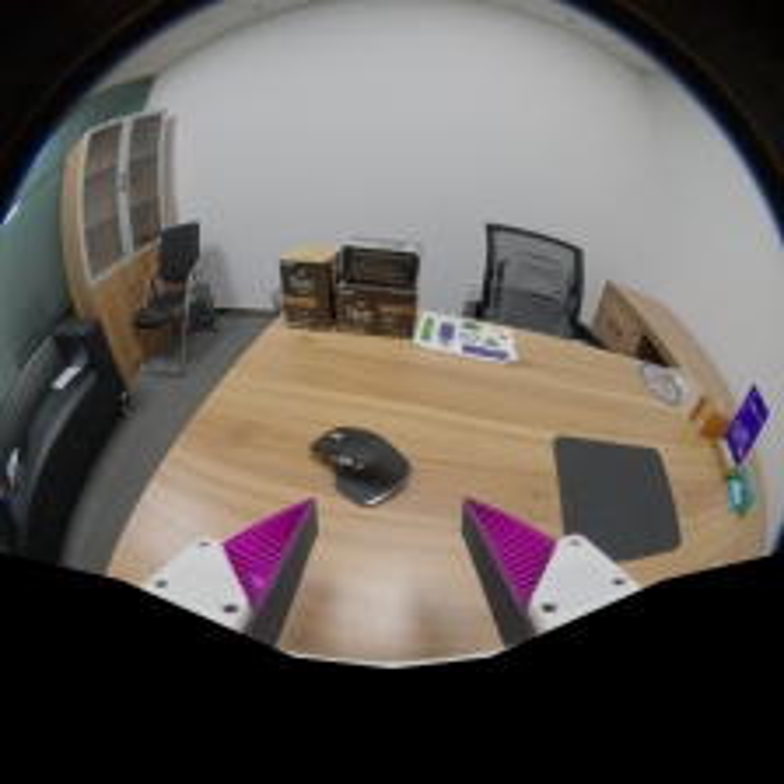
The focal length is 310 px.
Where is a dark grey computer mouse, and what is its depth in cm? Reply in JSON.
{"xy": [369, 470], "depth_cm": 35.2}
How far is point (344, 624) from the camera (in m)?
0.222
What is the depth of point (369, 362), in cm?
52.1
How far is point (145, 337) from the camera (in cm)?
155.5
